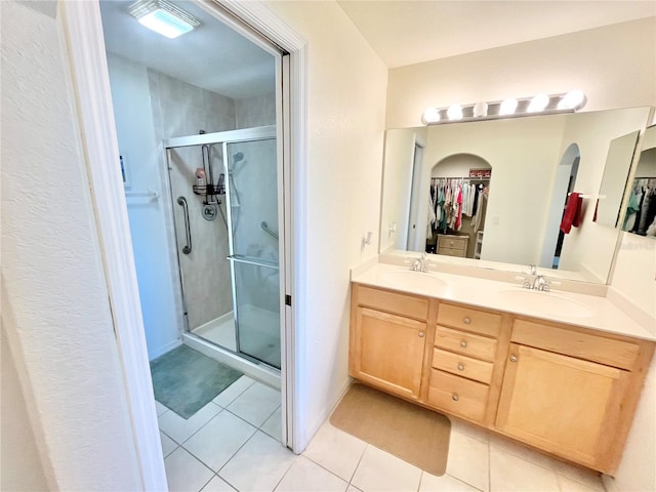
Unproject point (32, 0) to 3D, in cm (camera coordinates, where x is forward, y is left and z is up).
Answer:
(50, 53, 44)

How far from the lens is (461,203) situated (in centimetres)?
201

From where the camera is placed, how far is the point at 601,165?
1.61m

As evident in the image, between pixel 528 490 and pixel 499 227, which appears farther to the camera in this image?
pixel 499 227

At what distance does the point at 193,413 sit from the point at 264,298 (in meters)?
0.93

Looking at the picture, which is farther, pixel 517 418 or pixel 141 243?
pixel 141 243

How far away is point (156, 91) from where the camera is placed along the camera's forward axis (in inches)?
86.7

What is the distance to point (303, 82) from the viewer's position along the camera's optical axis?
1.20 metres

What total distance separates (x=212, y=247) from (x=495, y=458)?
108 inches

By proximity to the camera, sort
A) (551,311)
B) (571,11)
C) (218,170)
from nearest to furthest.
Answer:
(571,11), (551,311), (218,170)

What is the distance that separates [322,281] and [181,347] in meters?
1.82

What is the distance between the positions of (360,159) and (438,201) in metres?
0.71

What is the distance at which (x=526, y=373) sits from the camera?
150 cm

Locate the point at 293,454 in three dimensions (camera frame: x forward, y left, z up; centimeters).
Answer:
(159, 20, -119)

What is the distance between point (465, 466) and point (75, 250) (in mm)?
2030

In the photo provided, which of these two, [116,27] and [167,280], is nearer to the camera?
[116,27]

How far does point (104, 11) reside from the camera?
1416mm

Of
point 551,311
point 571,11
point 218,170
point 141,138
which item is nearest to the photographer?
point 571,11

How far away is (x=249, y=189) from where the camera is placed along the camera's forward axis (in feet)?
7.62

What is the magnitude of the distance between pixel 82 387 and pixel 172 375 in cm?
183

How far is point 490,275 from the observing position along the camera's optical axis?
6.42 ft

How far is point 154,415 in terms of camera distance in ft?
2.78

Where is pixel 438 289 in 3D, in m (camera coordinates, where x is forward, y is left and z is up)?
(1.81, -0.72, -0.28)
